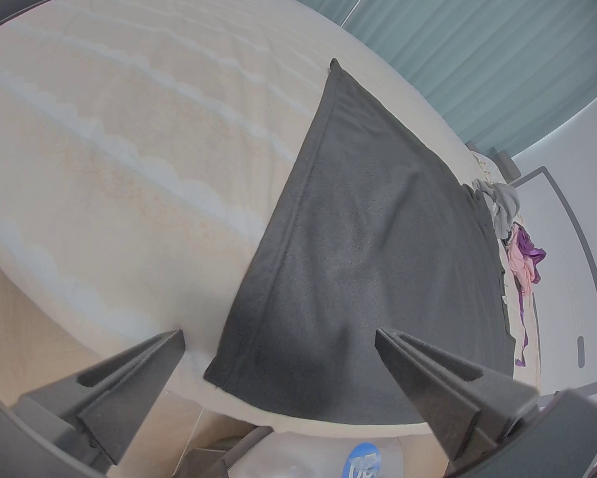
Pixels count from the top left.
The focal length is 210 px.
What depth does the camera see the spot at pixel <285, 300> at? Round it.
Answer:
The depth is 4 in.
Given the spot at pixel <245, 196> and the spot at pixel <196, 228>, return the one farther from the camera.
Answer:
The spot at pixel <245, 196> is the more distant one.
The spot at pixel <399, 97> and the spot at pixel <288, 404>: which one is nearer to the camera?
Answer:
The spot at pixel <288, 404> is nearer.
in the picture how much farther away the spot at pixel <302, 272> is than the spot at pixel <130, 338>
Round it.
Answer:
Roughly 2 in farther from the camera.
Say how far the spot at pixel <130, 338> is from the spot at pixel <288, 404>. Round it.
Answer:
They're about 3 in apart.
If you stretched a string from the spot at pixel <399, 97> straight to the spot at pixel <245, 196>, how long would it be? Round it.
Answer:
Just about 25 in.
